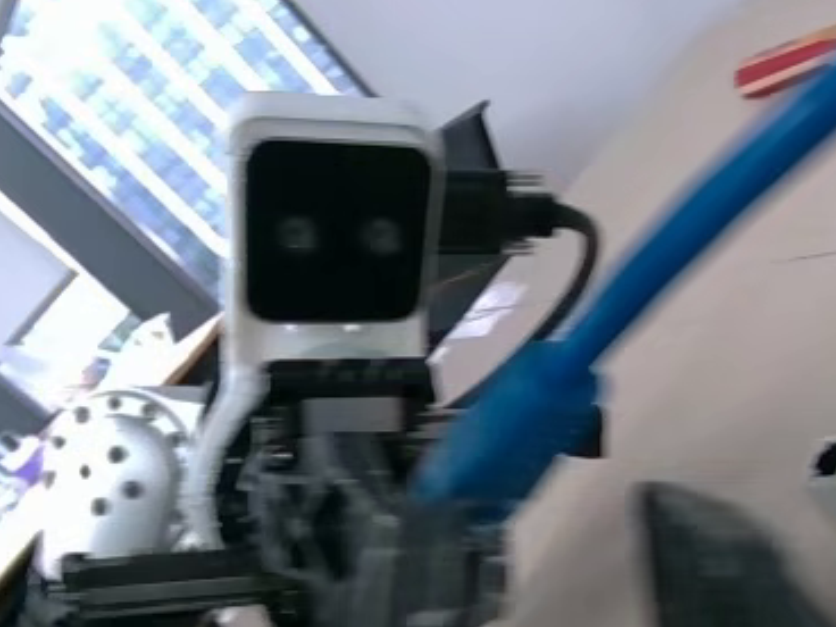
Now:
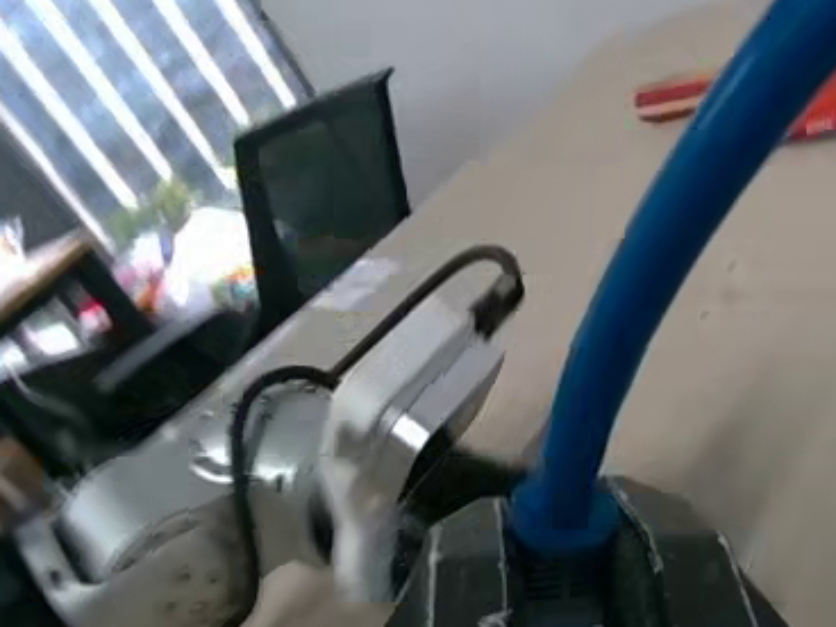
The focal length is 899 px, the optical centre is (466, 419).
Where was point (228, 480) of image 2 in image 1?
moved
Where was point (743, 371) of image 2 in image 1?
out of view
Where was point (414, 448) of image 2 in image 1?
moved
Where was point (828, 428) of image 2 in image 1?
out of view
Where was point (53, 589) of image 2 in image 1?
moved
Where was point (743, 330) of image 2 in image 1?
out of view
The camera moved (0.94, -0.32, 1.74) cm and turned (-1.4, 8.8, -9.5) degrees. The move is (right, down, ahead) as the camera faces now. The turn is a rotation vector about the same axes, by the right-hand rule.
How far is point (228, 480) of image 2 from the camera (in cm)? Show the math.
Same point in image 1: it moved, so can't triangulate
Depth by eye ≈ 28.6 cm
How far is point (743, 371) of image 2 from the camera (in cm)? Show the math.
Same point in image 1: out of view, so can't triangulate
Depth by eye ≈ 33.2 cm
